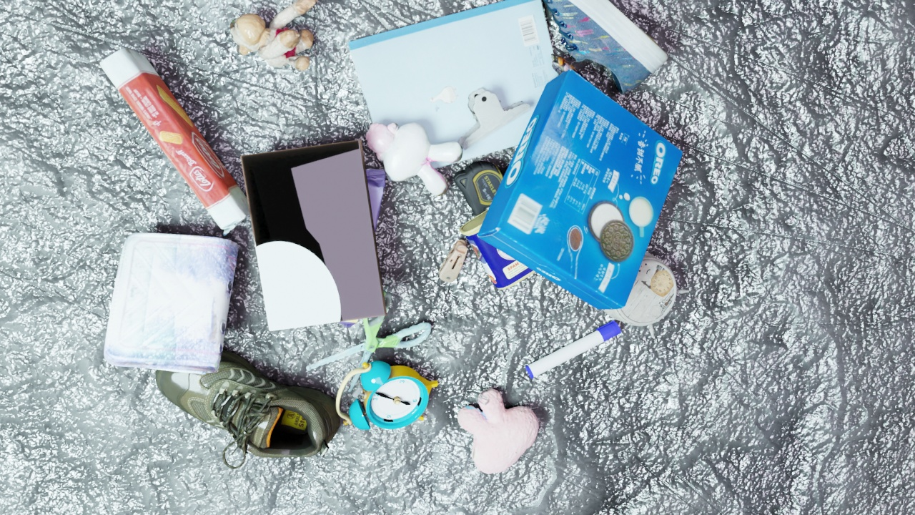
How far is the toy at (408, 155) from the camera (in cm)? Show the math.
Opposite edges: (372, 123), (456, 161)
True size ≈ 11.5 cm
Size in the image = √((456 − 372)² + (161 − 123)²) = 92 px
Focal length ≈ 660 px
Distance = focal length × true size / size in the image = 660 × 11.5 / 92 = 82.5 cm
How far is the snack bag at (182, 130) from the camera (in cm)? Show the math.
Opposite edges: (115, 52), (241, 222)
True size ≈ 24.5 cm
Size in the image = √((241 − 115)² + (222 − 52)²) = 212 px
Distance = focal length × true size / size in the image = 660 × 24.5 / 212 = 76.3 cm
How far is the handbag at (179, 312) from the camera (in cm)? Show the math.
Opposite edges: (180, 234), (161, 370)
True size ≈ 16.0 cm
Size in the image = √((180 − 161)² + (370 − 234)²) = 137 px
Distance = focal length × true size / size in the image = 660 × 16.0 / 137 = 77.1 cm
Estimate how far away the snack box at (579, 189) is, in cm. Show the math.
Opposite edges: (628, 110), (549, 280)
True size ≈ 23.4 cm
Size in the image = √((628 − 549)² + (280 − 110)²) = 187 px
Distance = focal length × true size / size in the image = 660 × 23.4 / 187 = 82.6 cm
